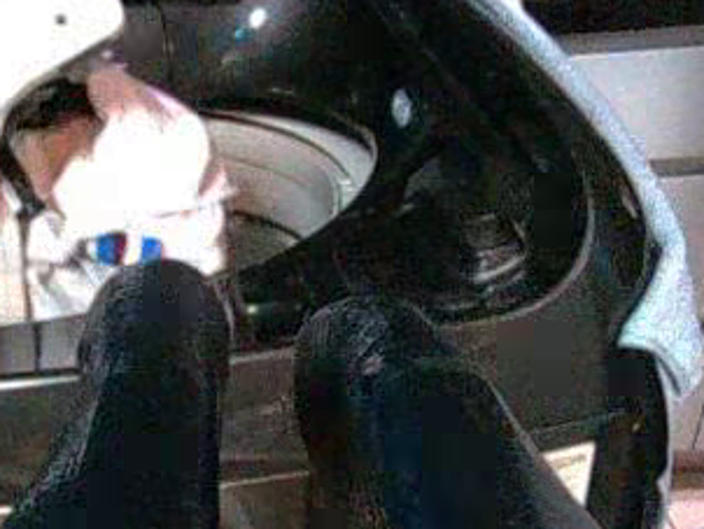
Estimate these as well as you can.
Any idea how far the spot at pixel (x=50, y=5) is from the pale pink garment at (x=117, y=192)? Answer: Approximately 4.0 inches.
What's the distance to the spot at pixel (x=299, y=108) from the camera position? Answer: Approximately 27.6 inches.
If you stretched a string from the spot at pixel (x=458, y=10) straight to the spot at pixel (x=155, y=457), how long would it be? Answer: Approximately 20.1 inches.
